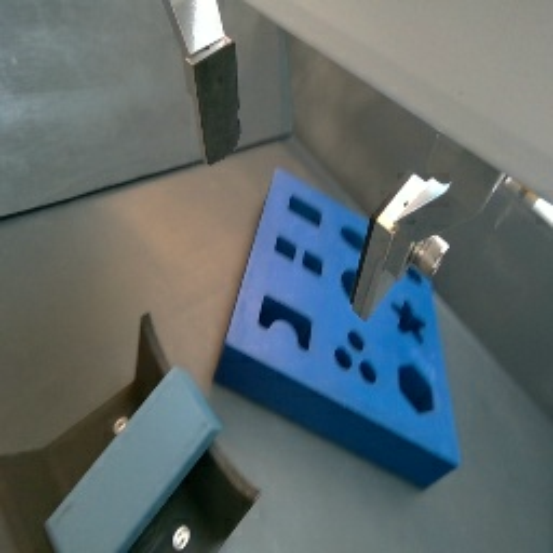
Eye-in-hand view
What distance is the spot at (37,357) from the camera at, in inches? Approximately 10.6 inches.
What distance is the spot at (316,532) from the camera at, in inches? Approximately 11.0 inches.
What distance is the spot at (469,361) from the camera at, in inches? Approximately 18.5 inches.
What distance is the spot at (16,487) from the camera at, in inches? Approximately 7.9 inches.
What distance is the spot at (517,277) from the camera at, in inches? Approximately 18.2 inches.
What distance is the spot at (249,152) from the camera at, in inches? Approximately 21.3 inches.
